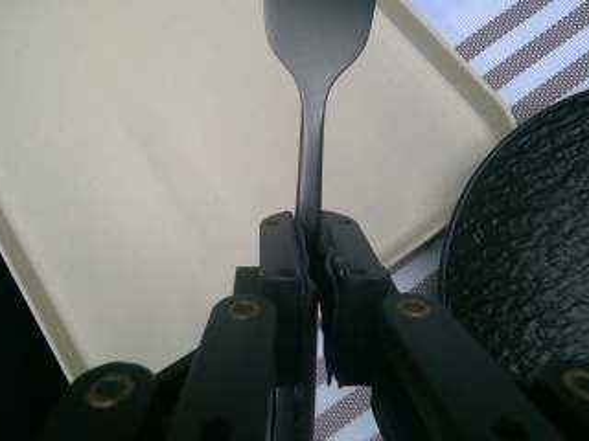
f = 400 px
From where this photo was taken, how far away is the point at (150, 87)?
approx. 24.1 cm
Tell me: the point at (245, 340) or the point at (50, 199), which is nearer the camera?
the point at (245, 340)
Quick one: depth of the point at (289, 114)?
approx. 23.1 cm
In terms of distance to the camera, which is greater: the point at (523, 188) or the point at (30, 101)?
the point at (30, 101)
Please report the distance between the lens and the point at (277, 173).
approx. 22.6 cm
